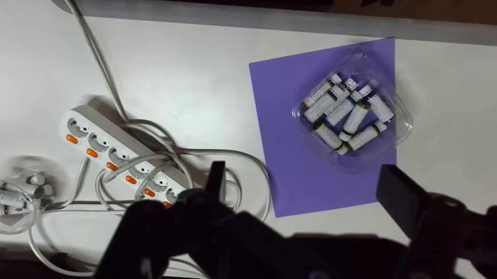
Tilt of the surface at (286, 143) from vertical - 89°
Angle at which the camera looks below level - 72°
